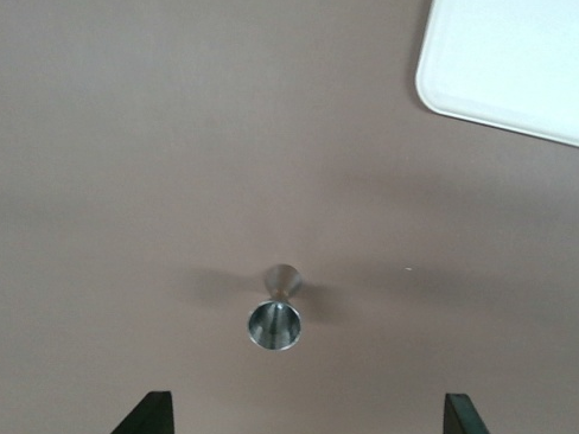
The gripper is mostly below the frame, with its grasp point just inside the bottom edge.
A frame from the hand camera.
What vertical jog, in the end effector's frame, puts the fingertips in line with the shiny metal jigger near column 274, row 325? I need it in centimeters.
2.9 centimeters down.

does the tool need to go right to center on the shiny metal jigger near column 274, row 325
no

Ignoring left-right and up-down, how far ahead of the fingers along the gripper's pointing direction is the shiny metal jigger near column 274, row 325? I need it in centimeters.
24.4 centimeters forward.

